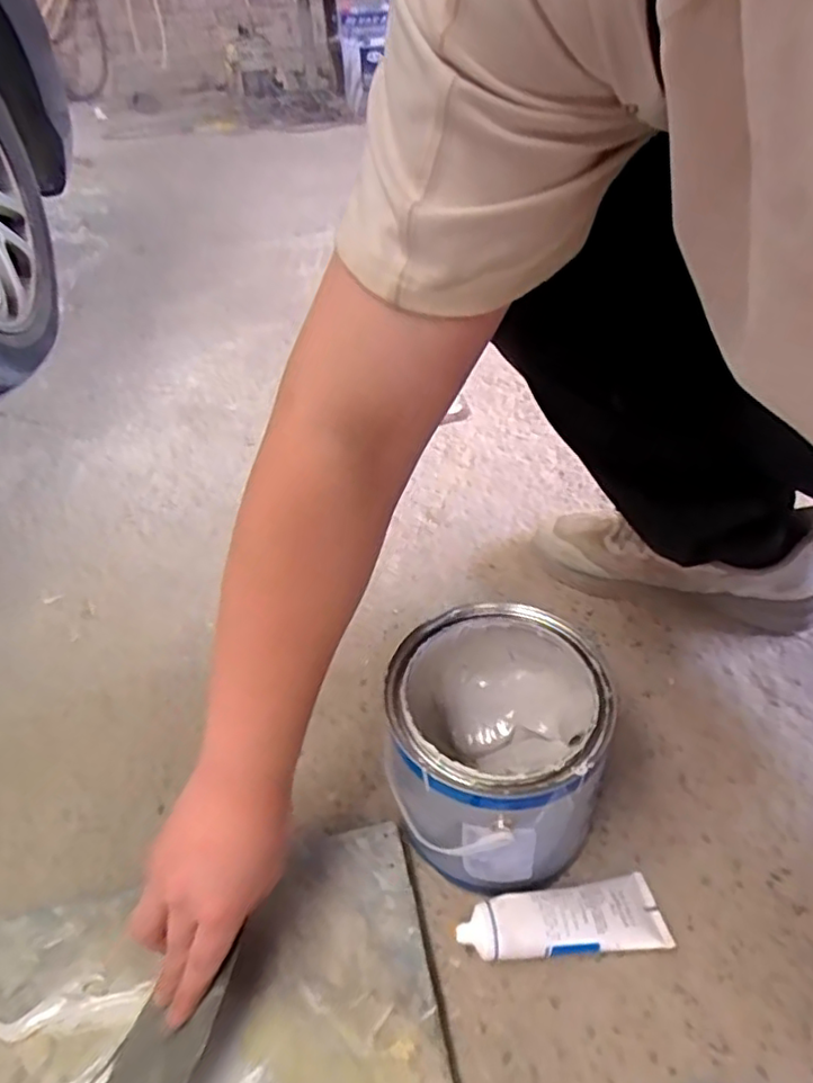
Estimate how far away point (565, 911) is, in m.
0.458
